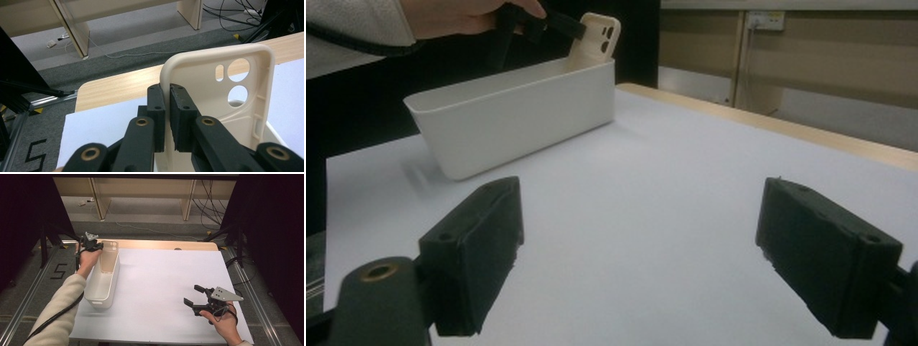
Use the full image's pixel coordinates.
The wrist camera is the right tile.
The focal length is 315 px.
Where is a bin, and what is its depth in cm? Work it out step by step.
Location: (523, 123)
Edges: (425, 139), (613, 94)
Span in the image = √((613 - 425)² + (139 - 94)²) = 193 px
Physical span ≈ 25.8 cm
Depth = focal length × physical span / span in the image = 315 × 25.8 / 193 = 42.1 cm
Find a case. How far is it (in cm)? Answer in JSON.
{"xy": [598, 33], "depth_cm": 48.2}
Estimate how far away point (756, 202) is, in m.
0.308
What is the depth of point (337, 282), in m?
0.260
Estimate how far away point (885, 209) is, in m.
0.285
